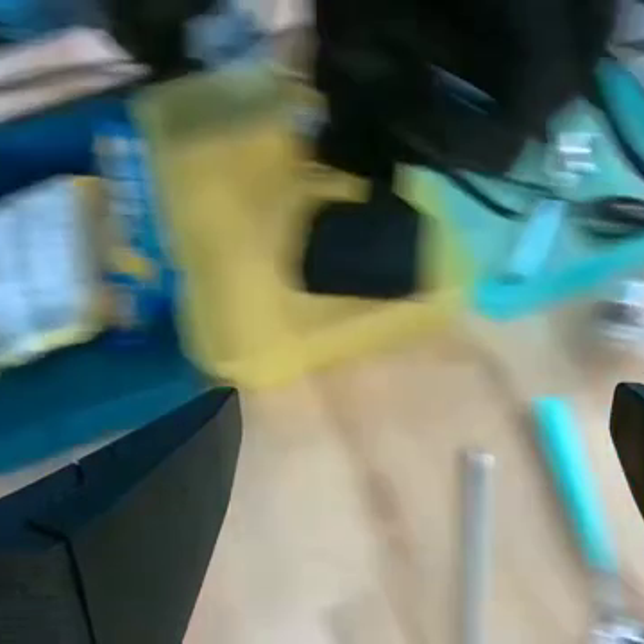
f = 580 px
- If the gripper's fingertips can go 0.5 m, is the blue tray @ (585, 265) too far away to reach in a straight line?
= No
- in the image, relative to the blue tray @ (585, 265), is the yellow tray @ (242, 185) left or right?
= left
- Say the robot moves its gripper 0.2 m forward in the direction it's pointing. Would the fingertips end up past where they'd be level with the yellow tray @ (242, 185)?
= No
